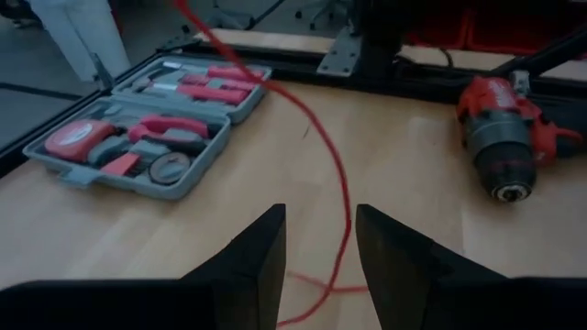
Which border of the frame, left or right, lies nearest the drill?
A: left B: right
Answer:
B
To drag the drill toward the centre of the photo, which way should it be pulled, right or left?
A: left B: right
Answer:
A
If the camera had to dodge the grey tool case at (135,100), which way should it dodge, left or right?
A: right B: left
Answer:
A
